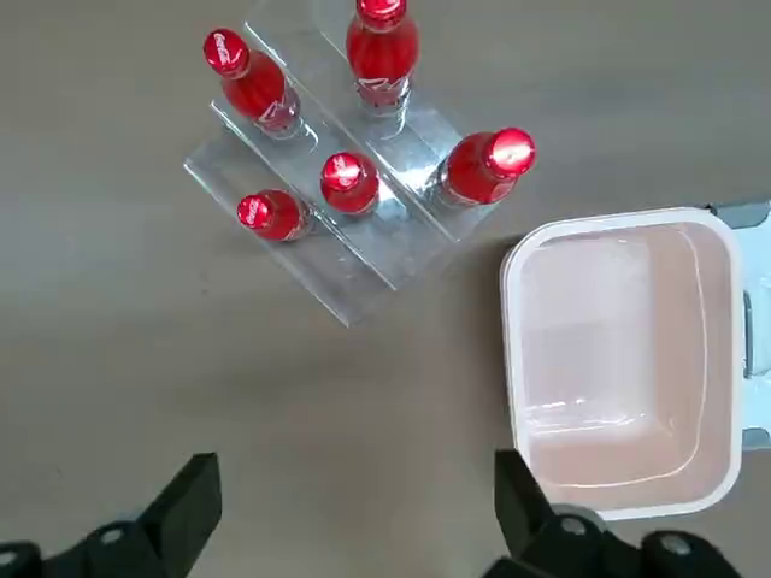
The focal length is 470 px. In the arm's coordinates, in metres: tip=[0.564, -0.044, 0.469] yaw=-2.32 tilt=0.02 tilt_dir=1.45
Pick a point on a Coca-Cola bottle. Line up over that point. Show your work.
Coca-Cola bottle: pixel (277, 216)
Spot straight below the gripper: (388, 287)
Gap right in the picture ≈ -0.093 m
Gap up in the picture ≈ 0.087 m
Picture right, in the arm's axes = (cos(yaw), sin(yaw)) = (cos(-2.32), sin(-2.32)) = (-0.681, -0.732)
Picture up, in the arm's axes = (-sin(yaw), cos(yaw)) = (0.732, -0.681)
Move = gap right × picture right + gap up × picture up = -0.093 × (-0.681, -0.732) + 0.087 × (0.732, -0.681) = (0.127, 0.009) m
Target = tip + move = (0.564, -0.044) + (0.127, 0.009) = (0.691, -0.035) m
Length of the move = √(0.127² + 0.009²) = 0.127 m
Lined up already (within 0.02 m)? 0.127 ≥ 0.02, so no
